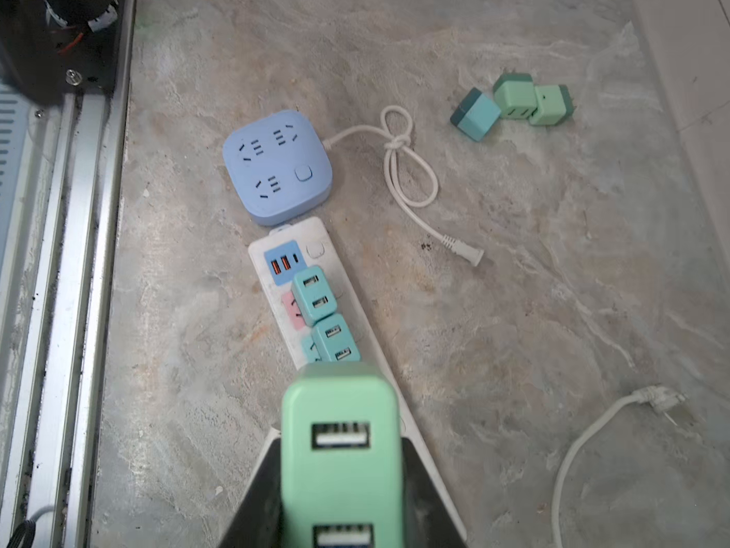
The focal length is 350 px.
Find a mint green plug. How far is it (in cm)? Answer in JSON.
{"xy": [555, 109], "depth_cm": 45.9}
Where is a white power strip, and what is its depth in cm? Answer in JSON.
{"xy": [317, 251], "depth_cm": 35.7}
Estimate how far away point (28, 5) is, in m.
0.11
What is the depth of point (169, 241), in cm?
36.0
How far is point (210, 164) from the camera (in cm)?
38.9
